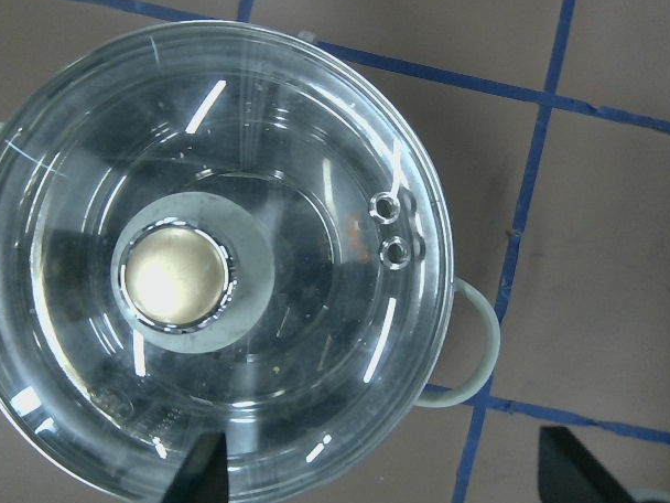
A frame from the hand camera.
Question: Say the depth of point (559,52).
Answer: 38.4 centimetres.

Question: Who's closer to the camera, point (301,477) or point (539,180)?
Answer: Point (301,477).

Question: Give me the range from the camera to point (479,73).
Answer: 38.4 centimetres.

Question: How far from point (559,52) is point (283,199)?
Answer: 24.0 centimetres.

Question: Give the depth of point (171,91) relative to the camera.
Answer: 27.8 centimetres.

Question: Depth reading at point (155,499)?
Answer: 25.2 centimetres.

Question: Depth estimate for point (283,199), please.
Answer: 34.0 centimetres.

